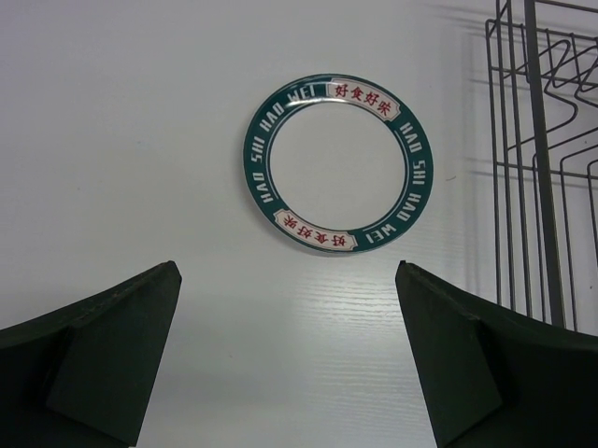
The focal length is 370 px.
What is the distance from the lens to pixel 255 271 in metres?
0.326

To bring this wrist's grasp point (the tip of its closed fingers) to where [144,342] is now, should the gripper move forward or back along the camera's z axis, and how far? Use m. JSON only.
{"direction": "back", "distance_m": 0.035}

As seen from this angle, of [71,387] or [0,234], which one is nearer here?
[71,387]

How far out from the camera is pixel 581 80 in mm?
415

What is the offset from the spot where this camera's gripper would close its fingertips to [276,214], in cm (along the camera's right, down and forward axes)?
(-1.7, -2.8, 17.9)

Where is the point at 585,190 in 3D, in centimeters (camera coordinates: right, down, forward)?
(29.8, -3.5, 38.2)

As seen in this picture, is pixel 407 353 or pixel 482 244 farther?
pixel 482 244

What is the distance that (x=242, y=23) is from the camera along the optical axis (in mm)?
385

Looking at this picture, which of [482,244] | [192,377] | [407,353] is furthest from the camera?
[482,244]

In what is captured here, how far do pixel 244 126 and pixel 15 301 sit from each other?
0.247 metres

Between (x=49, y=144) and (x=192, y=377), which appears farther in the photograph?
(x=49, y=144)

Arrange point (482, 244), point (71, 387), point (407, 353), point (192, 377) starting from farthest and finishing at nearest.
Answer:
point (482, 244)
point (407, 353)
point (192, 377)
point (71, 387)

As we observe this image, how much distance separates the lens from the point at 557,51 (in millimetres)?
422

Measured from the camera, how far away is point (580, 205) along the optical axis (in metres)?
0.377

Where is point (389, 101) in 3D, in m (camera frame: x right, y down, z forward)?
(0.087, -0.124, 0.367)

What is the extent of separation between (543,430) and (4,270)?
0.377 metres

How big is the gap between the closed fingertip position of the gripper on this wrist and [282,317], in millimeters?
181

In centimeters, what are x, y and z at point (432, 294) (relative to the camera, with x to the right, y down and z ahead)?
(3.8, 2.1, 10.8)

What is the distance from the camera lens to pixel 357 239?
33.3 centimetres

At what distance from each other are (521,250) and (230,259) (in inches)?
11.13

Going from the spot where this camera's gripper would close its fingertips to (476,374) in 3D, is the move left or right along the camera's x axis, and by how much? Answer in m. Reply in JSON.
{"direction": "right", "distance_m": 0.046}

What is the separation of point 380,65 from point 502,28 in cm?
16.1

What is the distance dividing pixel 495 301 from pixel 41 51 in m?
0.499

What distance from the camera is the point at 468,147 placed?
0.379 metres

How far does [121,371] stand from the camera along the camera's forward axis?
0.100m

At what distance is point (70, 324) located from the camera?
3.26 inches

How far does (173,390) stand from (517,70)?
0.478 meters
